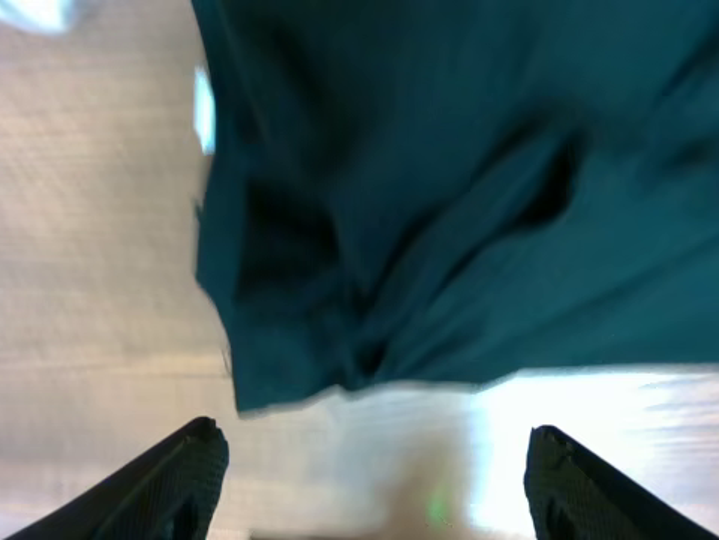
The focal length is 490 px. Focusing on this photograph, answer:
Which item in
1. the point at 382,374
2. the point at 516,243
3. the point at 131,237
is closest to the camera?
the point at 516,243

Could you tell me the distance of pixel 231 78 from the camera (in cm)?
20.6

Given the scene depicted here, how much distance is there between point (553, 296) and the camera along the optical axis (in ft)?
0.78

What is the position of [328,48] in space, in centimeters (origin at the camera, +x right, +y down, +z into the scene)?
(-1.2, -8.8, 19.3)

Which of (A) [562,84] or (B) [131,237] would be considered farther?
(B) [131,237]

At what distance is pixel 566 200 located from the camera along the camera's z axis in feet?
0.69

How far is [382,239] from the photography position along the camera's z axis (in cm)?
23.6

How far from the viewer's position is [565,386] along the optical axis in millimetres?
269

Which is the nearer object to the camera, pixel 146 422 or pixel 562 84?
pixel 562 84

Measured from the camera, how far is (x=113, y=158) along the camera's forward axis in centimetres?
23.5

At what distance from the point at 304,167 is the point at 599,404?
0.687 feet

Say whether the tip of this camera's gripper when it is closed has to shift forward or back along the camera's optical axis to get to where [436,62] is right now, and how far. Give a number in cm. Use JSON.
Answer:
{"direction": "forward", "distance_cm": 9.4}

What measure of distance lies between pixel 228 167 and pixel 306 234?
48 mm

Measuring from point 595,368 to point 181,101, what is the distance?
0.808 ft

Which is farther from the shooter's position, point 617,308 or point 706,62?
point 617,308

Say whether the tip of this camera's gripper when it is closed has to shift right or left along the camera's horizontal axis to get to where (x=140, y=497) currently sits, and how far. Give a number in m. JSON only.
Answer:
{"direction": "left", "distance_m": 0.031}

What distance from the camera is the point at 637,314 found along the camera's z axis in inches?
9.35

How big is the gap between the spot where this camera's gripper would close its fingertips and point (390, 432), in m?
0.23

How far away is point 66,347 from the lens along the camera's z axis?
311 mm

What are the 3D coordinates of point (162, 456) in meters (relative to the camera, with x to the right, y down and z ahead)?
(-0.030, 0.028, 0.075)

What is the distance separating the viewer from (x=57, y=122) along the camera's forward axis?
0.23m

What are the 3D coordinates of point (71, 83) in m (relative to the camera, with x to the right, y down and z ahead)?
(-0.128, -0.083, 0.218)

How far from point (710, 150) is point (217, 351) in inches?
10.54

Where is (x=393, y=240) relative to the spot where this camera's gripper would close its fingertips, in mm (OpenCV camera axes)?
(14, -48, 141)

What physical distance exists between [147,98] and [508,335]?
20.8cm

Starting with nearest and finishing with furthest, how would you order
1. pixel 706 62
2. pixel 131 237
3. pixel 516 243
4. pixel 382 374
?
1. pixel 706 62
2. pixel 516 243
3. pixel 131 237
4. pixel 382 374

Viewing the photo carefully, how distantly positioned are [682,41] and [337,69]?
0.13 metres
